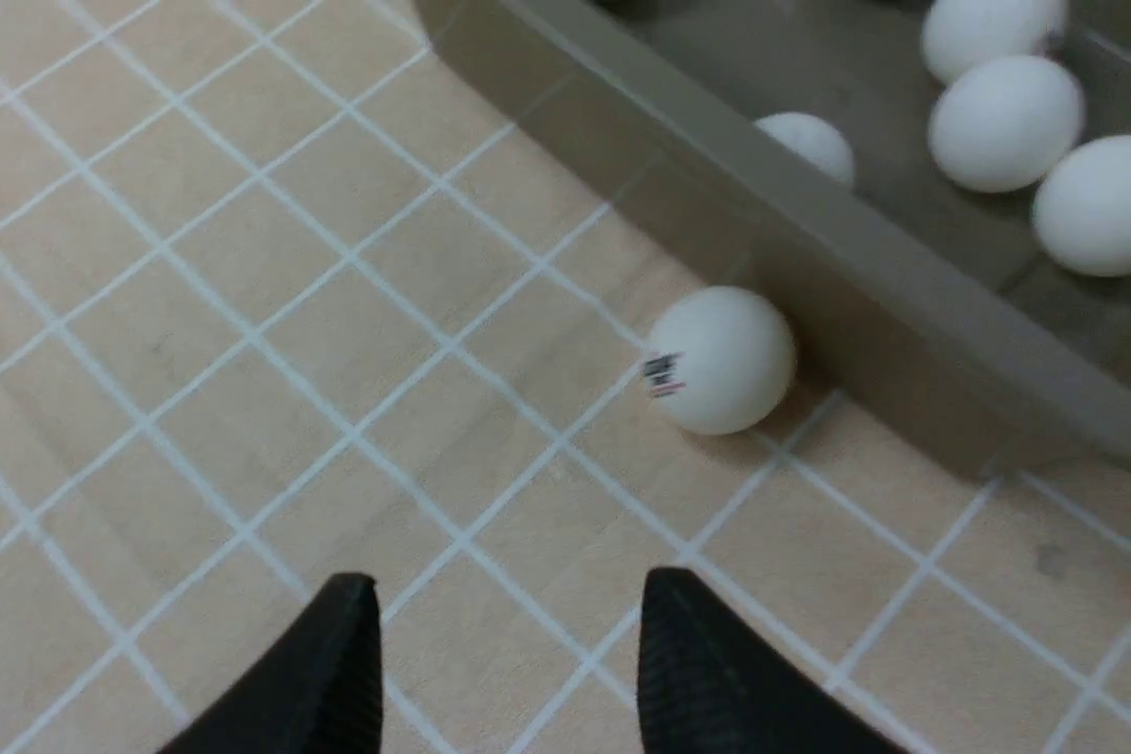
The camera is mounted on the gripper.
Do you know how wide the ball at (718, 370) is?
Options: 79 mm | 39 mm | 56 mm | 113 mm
39 mm
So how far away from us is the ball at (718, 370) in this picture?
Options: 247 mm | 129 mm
247 mm
